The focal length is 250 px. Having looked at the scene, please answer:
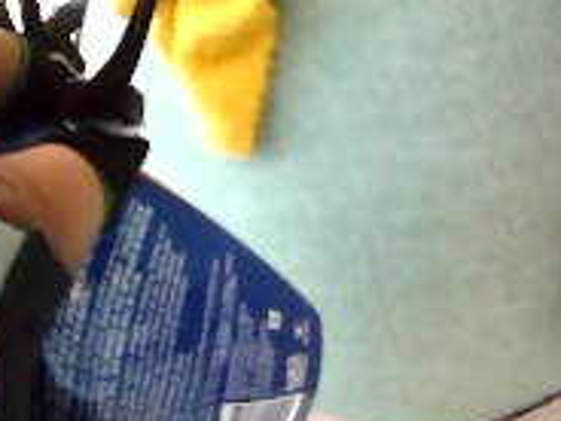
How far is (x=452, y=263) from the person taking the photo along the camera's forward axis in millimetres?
121

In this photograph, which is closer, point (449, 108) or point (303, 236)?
point (449, 108)

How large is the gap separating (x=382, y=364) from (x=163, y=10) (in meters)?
0.316

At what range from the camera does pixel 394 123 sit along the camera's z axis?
113mm

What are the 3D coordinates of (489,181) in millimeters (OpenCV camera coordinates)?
(107, -9, 98)

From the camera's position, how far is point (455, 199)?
110mm

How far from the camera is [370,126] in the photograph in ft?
0.392

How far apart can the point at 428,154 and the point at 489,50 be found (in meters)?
0.065

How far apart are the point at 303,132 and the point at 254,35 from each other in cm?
6.3

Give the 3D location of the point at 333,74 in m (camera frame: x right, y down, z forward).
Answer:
(0.029, -0.072, 0.119)

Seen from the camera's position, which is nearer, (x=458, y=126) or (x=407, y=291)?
(x=458, y=126)

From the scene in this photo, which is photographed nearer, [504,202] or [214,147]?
[504,202]

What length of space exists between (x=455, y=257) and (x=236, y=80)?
0.531 feet

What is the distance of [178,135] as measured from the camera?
7.33 inches

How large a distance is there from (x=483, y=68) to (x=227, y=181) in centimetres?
17.5

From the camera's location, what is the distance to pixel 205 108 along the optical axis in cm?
13.6

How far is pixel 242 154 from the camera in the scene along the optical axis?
0.153 meters

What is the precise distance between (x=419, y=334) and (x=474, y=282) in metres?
0.056

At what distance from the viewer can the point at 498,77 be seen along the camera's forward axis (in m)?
0.078

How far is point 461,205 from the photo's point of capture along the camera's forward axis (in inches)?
4.30

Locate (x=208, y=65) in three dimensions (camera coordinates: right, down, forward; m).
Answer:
(-0.041, -0.079, 0.120)
